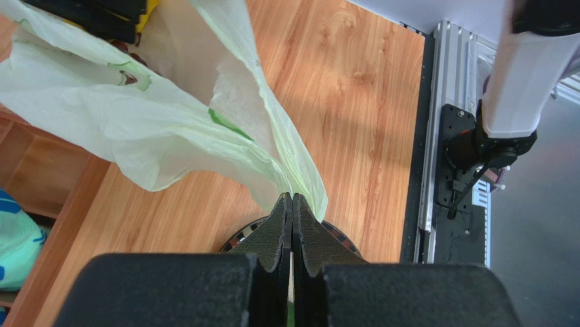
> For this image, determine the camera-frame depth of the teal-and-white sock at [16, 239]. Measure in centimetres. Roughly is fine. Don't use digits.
Twenty-seven centimetres.
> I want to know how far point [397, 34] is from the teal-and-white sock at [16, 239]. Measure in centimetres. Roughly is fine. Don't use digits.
Sixty-five centimetres.
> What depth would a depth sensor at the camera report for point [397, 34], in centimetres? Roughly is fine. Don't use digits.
Fifty-eight centimetres.
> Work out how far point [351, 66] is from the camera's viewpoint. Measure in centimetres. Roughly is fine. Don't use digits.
Fifty-two centimetres.
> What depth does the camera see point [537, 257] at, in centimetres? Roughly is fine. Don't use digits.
Fifty-two centimetres.
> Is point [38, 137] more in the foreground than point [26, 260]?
Nope.
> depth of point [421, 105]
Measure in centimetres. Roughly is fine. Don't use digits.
Fifty-six centimetres.
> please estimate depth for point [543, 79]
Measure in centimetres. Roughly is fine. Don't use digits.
Twenty-nine centimetres.
